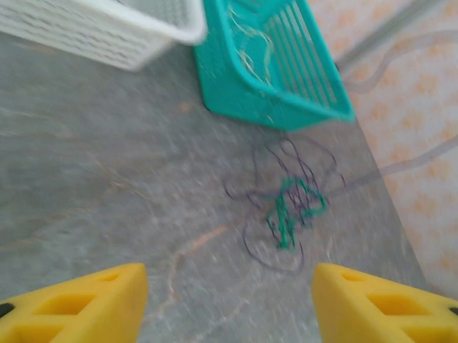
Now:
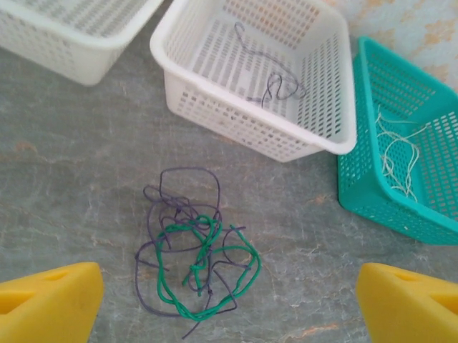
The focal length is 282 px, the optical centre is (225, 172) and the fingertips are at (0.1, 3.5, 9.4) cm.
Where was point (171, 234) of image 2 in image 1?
out of view
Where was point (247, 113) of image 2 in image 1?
out of view
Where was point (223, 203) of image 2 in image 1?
[61, 133]
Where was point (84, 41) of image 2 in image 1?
out of view
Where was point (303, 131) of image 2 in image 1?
[139, 16]
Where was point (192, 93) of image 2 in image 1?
out of view
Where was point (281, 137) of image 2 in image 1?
[113, 30]
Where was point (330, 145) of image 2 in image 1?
[177, 33]
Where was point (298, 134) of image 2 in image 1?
[132, 20]
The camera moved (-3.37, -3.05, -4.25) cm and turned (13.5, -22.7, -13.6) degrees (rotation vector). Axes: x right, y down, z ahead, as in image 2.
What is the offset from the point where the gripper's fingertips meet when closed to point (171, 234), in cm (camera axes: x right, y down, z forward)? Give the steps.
Match in image 1: out of view, so can't triangulate
Depth ≈ 30.6 cm
Right of the camera = (x − centre x) × depth / focal length = (171 − 225) × 30.6 / 282 = -5.9 cm
Down from the camera = (y − centre y) × depth / focal length = (234 − 172) × 30.6 / 282 = 6.7 cm
Offset = (right, down, depth) − fingertips = (-5.9, 6.7, 30.6) − (0.1, 3.5, 9.4) = (-6.0, 3.2, 21.2) cm
Between the fingers? no
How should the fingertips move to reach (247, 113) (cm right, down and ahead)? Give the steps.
Match in image 1: out of view, so can't triangulate
Depth ≈ 31.2 cm
Right of the camera = (x − centre x) × depth / focal length = (247 − 225) × 31.2 / 282 = 2.4 cm
Down from the camera = (y − centre y) × depth / focal length = (113 − 172) × 31.2 / 282 = -6.5 cm
Offset = (right, down, depth) − fingertips = (2.4, -6.5, 31.2) − (0.1, 3.5, 9.4) = (2.3, -10.0, 21.8) cm
Between the fingers? no
